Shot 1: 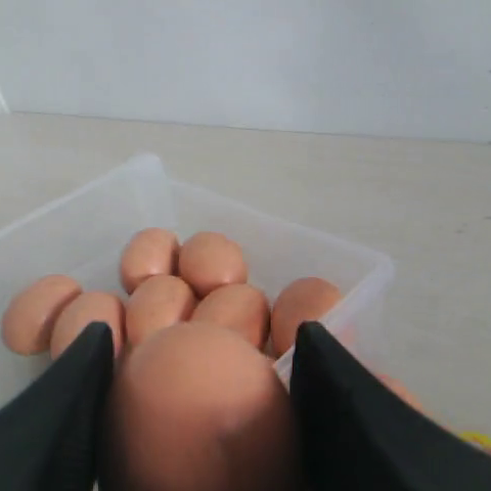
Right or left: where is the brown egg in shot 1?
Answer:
left
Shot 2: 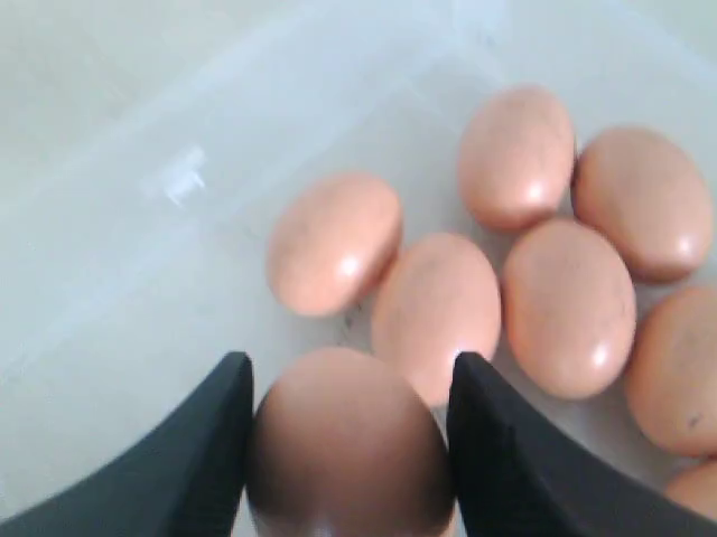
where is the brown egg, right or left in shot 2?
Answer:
right
